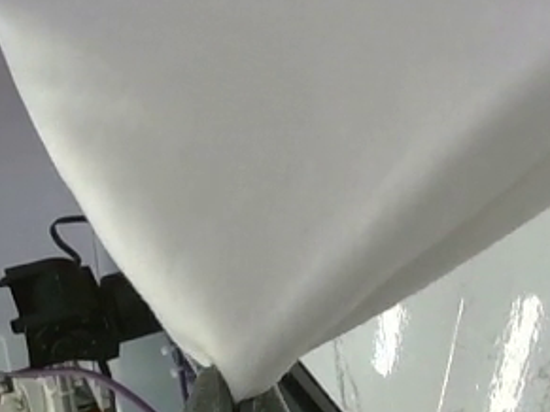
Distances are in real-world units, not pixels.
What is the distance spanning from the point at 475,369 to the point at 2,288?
0.41 meters

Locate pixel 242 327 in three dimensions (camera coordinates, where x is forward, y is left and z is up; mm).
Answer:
(133, 6, -22)

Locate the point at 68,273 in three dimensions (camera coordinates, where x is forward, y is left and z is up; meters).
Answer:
(0.621, 0.176, -0.058)

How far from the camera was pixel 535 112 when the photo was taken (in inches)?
5.41

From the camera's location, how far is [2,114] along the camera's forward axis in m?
0.84

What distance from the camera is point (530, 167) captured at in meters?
0.14

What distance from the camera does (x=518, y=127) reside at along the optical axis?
13.8 centimetres

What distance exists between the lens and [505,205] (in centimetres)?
14.5

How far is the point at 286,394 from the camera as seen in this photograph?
511mm

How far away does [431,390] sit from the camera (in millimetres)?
352

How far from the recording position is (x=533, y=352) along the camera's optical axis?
28.5 centimetres

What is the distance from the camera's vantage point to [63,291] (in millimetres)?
606

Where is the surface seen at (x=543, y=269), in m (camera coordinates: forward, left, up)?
(0.272, -0.098, -0.024)
